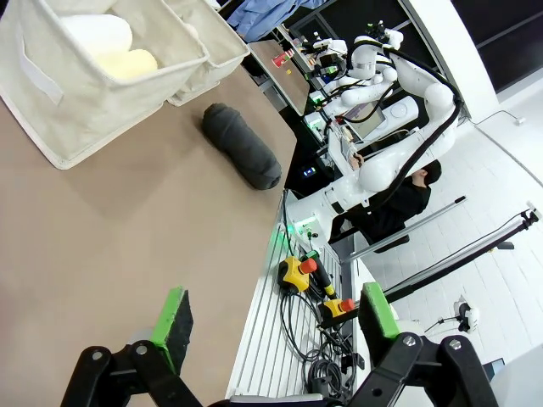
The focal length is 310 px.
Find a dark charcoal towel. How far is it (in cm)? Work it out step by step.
Pixel: (239, 147)
Opposite edges: (207, 108), (277, 184)
Apparent size = sqrt((277 - 207)^2 + (184 - 108)^2) = 103 px
Actual size ≈ 21.7 cm
Depth = focal length * actual size / apparent size = 310 * 21.7 / 103 = 65.3 cm
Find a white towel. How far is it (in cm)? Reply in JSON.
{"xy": [96, 32], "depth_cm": 34.5}
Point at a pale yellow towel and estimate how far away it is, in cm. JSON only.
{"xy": [130, 64], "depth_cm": 37.8}
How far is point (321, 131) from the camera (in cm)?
211.9
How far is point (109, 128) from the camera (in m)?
0.322
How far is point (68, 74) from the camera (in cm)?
23.1
